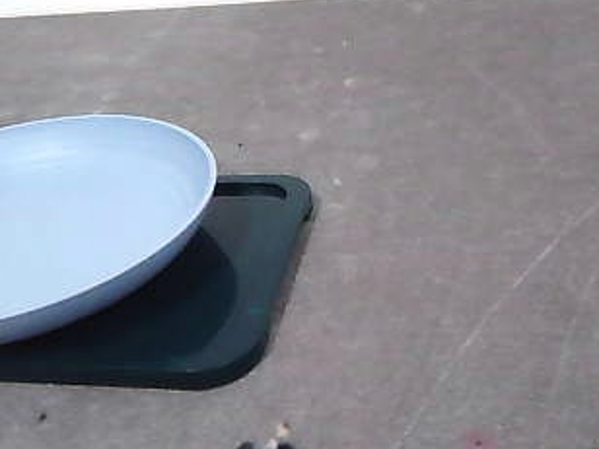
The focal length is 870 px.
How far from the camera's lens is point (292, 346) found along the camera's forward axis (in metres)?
0.35

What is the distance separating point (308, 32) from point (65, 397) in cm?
42.7

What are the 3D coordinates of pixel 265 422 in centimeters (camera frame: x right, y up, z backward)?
(-1.2, -7.1, -31.0)

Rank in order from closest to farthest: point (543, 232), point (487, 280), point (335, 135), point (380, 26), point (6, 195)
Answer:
point (487, 280) → point (543, 232) → point (6, 195) → point (335, 135) → point (380, 26)

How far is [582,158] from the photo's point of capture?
0.46 meters

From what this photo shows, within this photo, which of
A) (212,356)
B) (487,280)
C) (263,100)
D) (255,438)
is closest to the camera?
(255,438)

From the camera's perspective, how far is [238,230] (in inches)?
16.60

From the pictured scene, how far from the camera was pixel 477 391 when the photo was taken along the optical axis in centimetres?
31.4

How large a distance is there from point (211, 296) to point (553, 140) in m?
0.22

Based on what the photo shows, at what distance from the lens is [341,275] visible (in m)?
0.39

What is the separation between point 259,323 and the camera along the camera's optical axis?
1.140 ft

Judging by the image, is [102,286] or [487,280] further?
[487,280]

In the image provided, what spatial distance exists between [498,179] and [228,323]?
174 millimetres

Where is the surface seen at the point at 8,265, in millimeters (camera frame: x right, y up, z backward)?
(-135, -19, -402)

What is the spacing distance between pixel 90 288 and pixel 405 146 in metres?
0.23

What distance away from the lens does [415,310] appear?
0.36 metres

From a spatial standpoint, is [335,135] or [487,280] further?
[335,135]

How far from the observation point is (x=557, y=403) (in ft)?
1.00

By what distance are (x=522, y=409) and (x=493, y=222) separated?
0.423 ft

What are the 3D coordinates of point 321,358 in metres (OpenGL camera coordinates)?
(0.009, -0.052, -0.338)

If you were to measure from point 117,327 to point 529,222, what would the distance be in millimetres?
194

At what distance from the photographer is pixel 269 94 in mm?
586

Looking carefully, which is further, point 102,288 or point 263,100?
point 263,100
